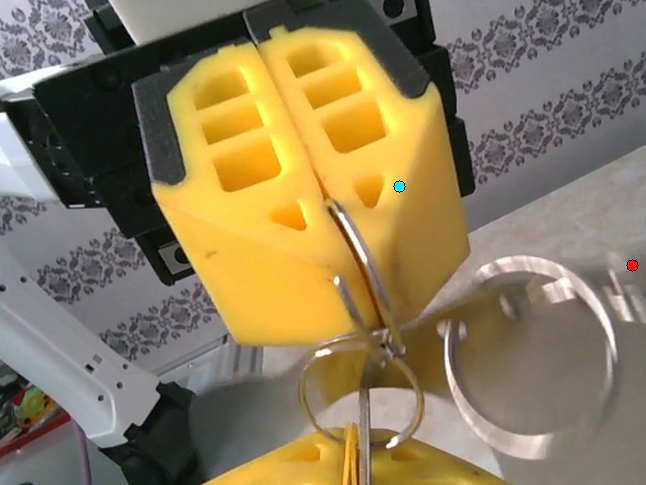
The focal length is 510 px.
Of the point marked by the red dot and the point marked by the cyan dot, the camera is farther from the point marked by the red dot.
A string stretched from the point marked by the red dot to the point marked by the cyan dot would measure 53.5 centimeters.
